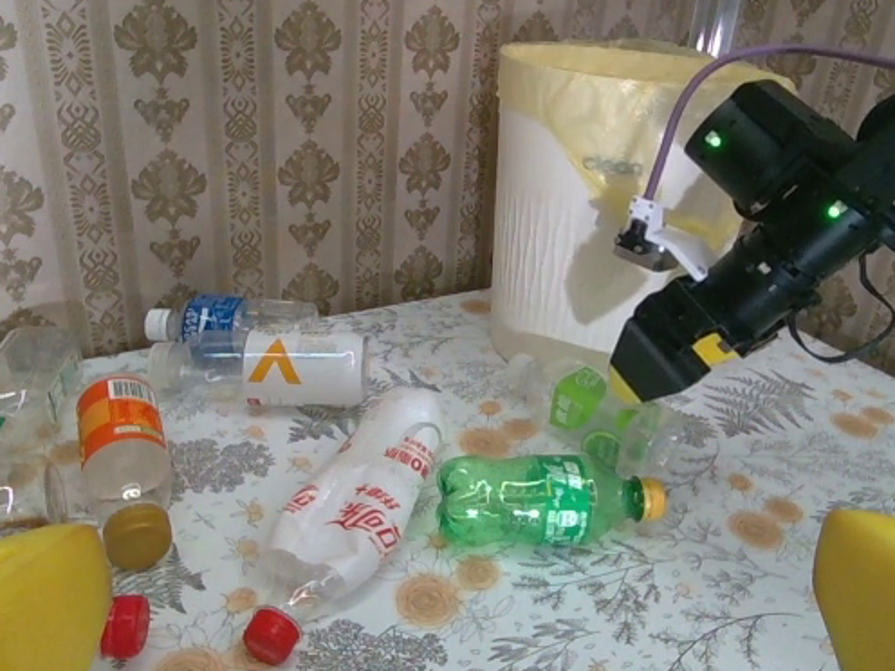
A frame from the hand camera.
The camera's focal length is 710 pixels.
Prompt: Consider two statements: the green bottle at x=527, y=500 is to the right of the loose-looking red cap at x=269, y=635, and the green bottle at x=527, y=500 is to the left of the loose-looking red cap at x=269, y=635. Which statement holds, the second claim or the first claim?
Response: the first claim

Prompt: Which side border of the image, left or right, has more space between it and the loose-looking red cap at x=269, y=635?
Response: right

